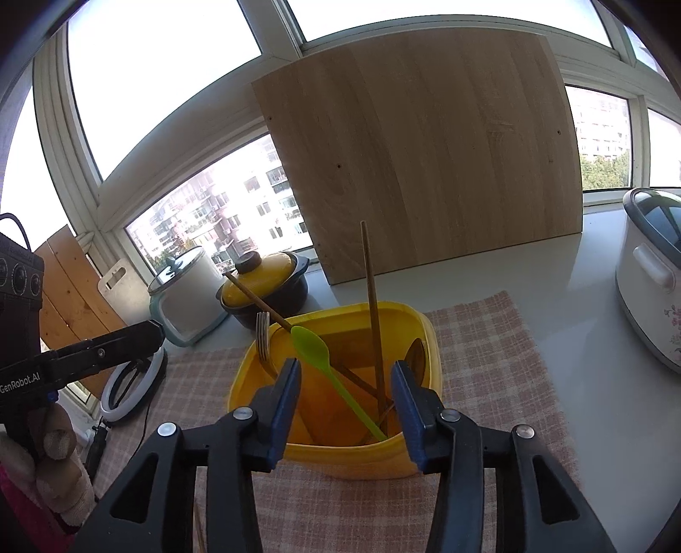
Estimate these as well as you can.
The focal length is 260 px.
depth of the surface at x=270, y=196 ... 54.6 centimeters
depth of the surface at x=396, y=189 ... 39.5 centimeters
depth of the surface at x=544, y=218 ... 37.0 centimeters
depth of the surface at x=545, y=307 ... 28.7 centimeters
